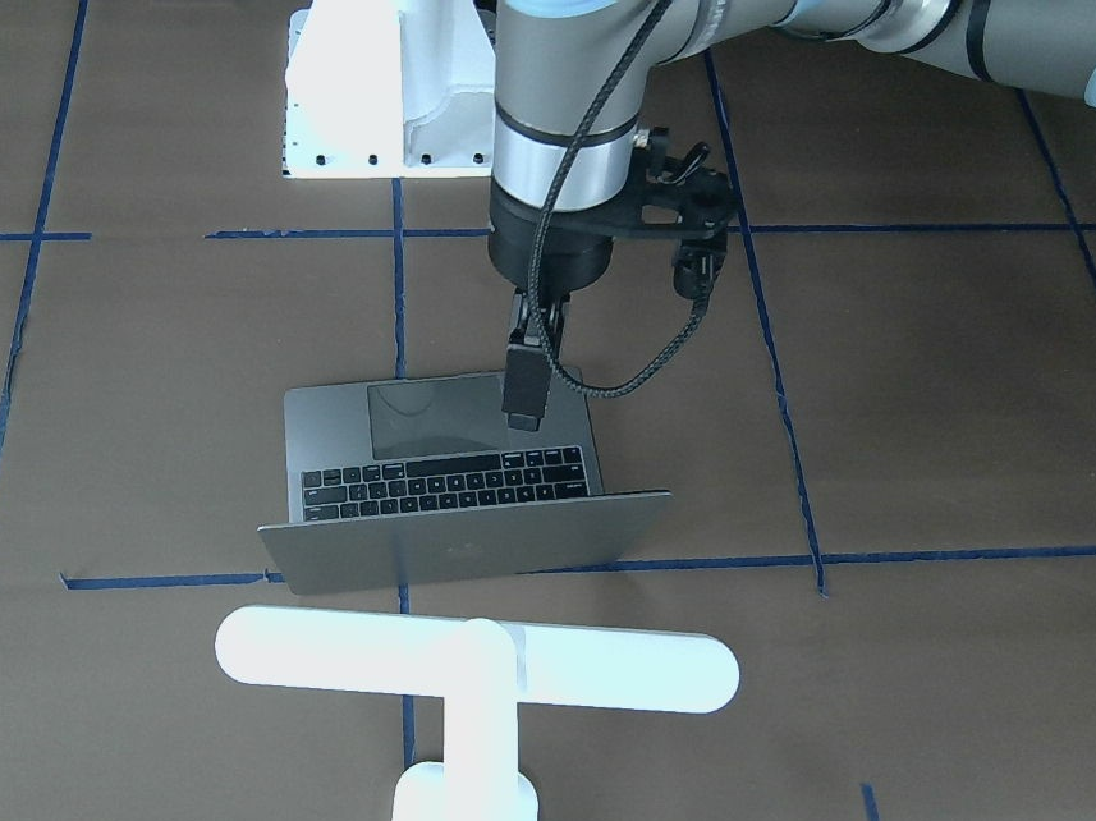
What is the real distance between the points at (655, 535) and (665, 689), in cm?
41.3
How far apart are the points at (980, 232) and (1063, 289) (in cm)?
11.2
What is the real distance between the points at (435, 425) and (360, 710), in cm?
28.5
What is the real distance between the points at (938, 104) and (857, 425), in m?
0.500
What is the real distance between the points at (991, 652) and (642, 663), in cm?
54.7
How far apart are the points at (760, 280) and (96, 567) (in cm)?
76.2
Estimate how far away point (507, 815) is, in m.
0.425
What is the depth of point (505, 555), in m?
0.843
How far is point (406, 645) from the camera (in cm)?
46.7
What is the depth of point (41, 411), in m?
0.885
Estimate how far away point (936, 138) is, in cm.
109.0
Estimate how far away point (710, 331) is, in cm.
96.2
